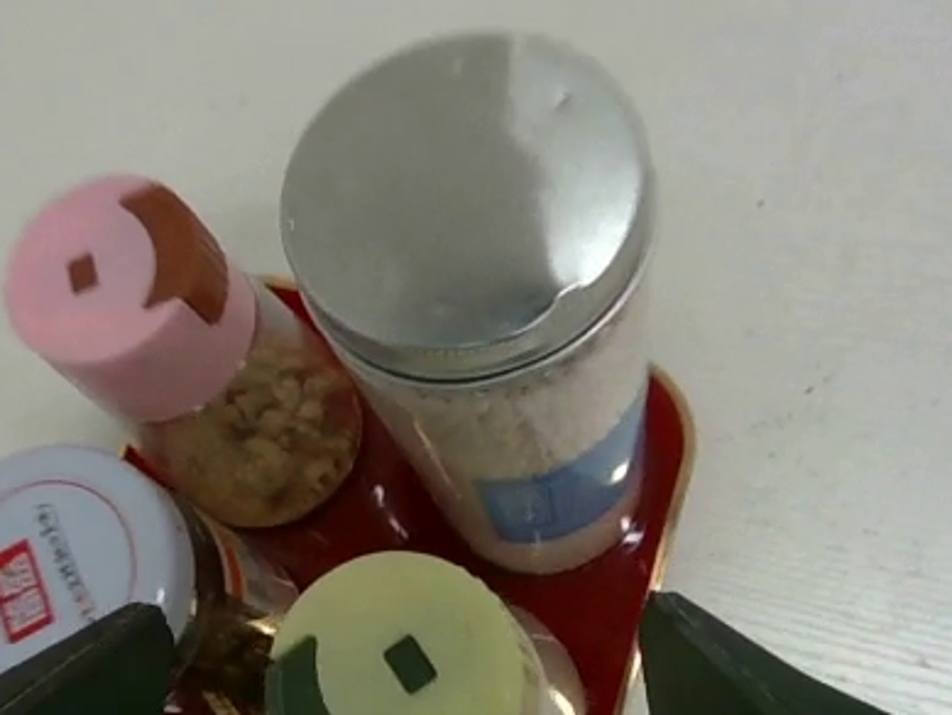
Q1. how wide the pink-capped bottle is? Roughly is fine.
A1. 2 inches

